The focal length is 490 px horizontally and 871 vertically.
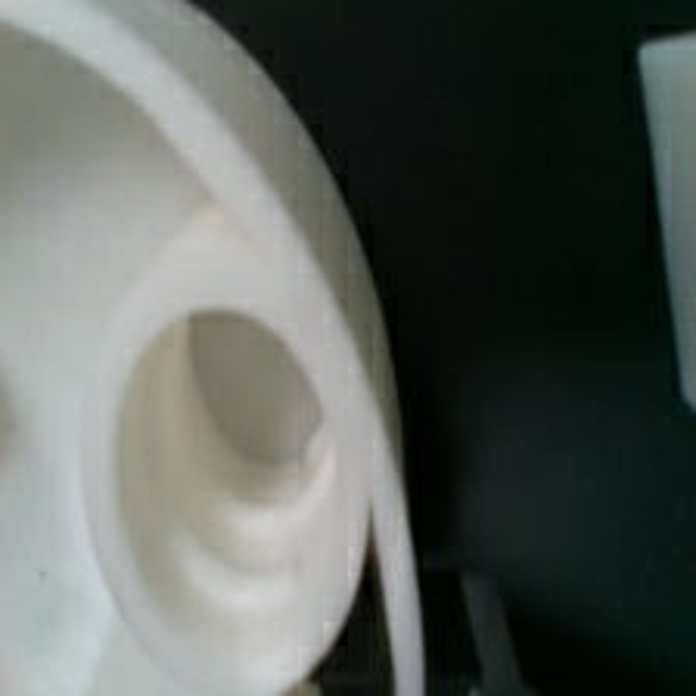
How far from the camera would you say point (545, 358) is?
0.273ft

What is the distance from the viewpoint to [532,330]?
8.2 cm

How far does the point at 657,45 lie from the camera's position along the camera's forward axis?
73 millimetres

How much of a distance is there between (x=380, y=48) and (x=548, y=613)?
6.6 cm

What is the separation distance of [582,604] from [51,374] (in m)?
0.097

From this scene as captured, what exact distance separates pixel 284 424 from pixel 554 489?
0.160ft

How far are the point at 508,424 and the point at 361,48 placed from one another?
43 mm

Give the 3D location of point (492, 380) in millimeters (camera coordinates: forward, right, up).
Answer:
(84, 24, -4)

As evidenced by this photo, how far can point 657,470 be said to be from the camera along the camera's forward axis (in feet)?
0.286

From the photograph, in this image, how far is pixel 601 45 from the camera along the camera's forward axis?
73 millimetres

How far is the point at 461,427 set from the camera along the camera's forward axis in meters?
0.086

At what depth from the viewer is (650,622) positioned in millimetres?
94

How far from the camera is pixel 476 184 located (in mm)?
77

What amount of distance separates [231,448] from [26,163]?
1.48 inches

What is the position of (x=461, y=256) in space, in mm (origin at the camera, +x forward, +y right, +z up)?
(80, 18, 8)

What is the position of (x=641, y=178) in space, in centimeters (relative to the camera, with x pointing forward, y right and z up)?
(7.7, 4.5, 1.4)

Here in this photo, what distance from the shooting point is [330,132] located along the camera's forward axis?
0.076 m
